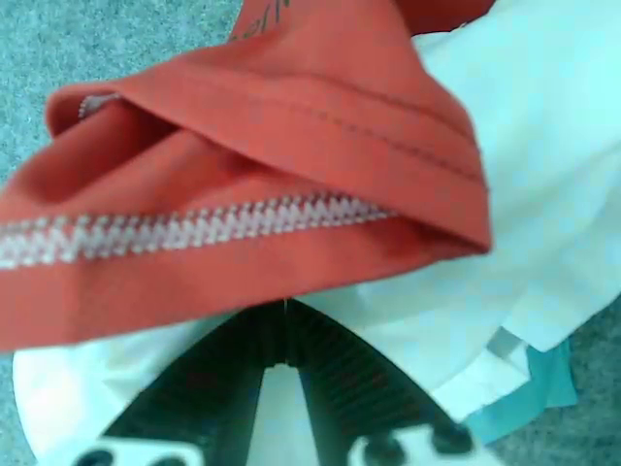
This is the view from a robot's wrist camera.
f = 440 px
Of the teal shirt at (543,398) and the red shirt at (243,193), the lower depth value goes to the red shirt.
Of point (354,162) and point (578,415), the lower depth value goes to point (354,162).
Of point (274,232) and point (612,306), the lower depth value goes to point (274,232).
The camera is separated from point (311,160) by 7.3 cm.
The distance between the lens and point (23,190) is 6.9 cm.
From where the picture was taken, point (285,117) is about 7.5 cm away.
